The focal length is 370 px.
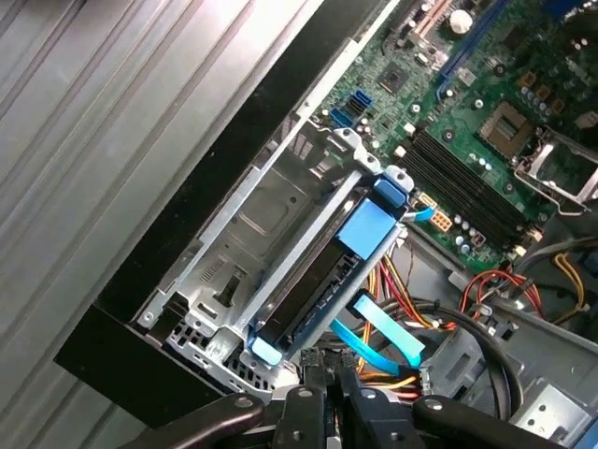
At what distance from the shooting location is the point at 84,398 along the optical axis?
1.142 feet

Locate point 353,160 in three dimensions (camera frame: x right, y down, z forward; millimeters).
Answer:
(29, -36, 195)

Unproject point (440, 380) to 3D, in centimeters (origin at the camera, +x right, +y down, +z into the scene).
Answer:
(11.8, 12.5, 30.5)

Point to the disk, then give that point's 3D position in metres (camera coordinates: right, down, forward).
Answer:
[313, 280], at (0.008, 0.027, 0.198)

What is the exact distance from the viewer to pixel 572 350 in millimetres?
238

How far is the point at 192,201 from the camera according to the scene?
0.170 metres

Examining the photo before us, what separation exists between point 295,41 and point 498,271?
26.5 centimetres

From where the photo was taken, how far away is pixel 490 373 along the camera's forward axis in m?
0.258

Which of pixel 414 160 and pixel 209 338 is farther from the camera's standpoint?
pixel 414 160

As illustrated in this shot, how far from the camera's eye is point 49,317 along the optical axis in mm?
340

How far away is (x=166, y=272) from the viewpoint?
17.3 centimetres

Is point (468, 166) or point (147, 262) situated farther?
point (468, 166)

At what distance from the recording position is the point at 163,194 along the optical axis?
339mm

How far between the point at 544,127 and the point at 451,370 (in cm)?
23.4

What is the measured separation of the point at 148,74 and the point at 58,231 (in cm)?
16.5

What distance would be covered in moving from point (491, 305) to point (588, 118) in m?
0.190

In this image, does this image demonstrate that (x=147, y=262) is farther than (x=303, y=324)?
No

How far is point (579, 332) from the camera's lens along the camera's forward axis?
13.98 inches
